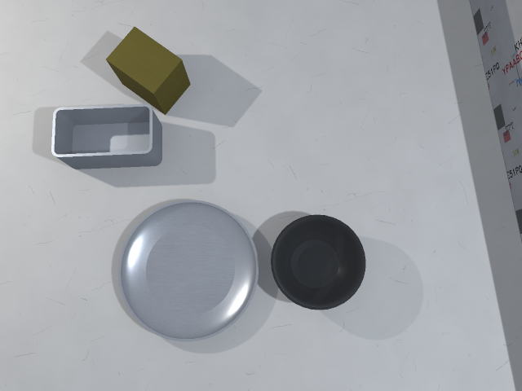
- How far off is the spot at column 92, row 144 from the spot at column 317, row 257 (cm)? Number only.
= 34
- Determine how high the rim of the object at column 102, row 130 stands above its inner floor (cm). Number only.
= 6
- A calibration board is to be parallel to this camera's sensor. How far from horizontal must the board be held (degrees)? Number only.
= 12
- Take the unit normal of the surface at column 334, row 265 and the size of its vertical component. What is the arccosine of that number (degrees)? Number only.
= 7
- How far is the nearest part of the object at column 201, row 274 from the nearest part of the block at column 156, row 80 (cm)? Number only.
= 13
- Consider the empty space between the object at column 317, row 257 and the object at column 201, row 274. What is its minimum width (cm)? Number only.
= 2
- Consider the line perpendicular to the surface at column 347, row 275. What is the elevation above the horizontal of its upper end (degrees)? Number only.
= 40
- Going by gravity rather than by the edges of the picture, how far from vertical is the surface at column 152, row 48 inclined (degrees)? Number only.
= 90
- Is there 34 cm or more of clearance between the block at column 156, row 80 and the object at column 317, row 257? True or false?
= False
